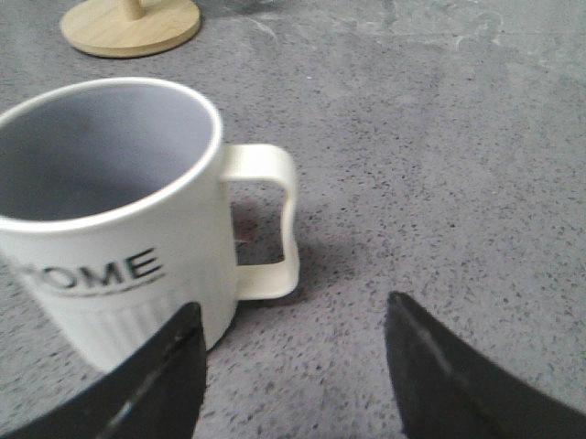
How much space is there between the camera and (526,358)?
0.183 m

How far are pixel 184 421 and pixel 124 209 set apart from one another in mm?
56

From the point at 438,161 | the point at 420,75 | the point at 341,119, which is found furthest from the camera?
the point at 420,75

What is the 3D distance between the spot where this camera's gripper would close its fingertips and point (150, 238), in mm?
50

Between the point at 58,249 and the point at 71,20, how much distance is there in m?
0.376

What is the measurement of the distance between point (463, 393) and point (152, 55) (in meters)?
0.390

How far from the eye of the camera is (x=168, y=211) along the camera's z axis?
12.8 centimetres

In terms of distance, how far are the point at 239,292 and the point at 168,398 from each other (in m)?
0.109

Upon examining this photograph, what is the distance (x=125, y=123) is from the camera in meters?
0.173

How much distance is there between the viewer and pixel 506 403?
0.067 m

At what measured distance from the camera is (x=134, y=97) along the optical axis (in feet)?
0.545

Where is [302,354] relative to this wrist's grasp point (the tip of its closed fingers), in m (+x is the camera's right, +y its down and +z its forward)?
(0.002, 0.028, 0.069)

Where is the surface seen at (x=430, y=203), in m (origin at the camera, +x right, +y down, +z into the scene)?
(0.074, -0.004, 0.249)

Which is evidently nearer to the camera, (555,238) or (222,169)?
(222,169)

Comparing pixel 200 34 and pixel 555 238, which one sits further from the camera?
pixel 200 34

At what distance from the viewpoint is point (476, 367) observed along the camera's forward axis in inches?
3.11

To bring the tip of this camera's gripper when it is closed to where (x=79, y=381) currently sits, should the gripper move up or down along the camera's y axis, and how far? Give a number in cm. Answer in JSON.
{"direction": "down", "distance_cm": 3.7}

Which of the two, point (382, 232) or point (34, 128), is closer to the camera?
point (34, 128)

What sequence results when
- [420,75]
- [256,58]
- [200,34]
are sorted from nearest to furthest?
1. [420,75]
2. [256,58]
3. [200,34]

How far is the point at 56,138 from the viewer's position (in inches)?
6.39

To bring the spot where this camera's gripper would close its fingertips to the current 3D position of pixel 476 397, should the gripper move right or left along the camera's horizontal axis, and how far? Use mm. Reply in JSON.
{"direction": "right", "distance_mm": 27}

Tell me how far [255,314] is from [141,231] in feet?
0.291

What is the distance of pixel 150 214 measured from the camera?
124 millimetres

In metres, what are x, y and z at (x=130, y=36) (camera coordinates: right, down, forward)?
(-0.144, -0.150, 0.391)

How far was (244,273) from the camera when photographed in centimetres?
19.9

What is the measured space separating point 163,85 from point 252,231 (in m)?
0.098

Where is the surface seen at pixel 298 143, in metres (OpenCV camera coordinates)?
(0.001, -0.044, 0.294)
